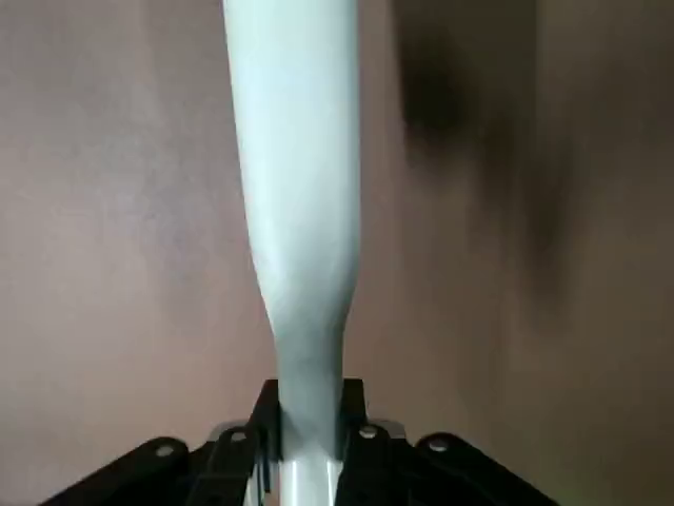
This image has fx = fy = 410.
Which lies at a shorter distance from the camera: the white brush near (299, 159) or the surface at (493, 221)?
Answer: the white brush near (299, 159)
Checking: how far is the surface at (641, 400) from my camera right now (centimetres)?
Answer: about 31.0 centimetres
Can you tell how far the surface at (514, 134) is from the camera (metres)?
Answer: about 0.237 metres
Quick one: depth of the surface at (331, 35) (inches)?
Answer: about 4.0 inches
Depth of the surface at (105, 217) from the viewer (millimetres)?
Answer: about 288 millimetres
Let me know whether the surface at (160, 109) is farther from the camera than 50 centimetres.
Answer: no
